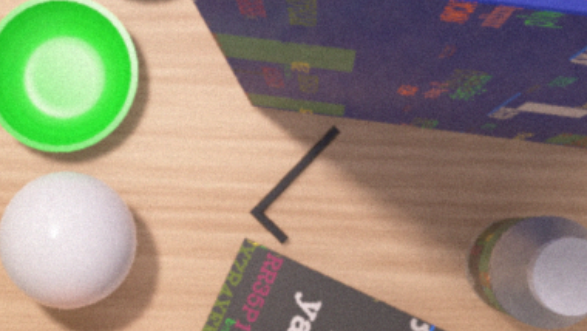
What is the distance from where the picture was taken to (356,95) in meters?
0.498

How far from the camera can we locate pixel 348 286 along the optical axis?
0.592 meters

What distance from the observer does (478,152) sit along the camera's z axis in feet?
1.979

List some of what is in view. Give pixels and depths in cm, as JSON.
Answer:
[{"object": "bottle", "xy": [538, 269], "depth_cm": 45.7}]

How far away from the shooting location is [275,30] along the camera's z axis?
1.172 feet

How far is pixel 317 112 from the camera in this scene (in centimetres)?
59.2

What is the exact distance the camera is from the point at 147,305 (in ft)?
1.978

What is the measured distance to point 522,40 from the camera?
32.3cm
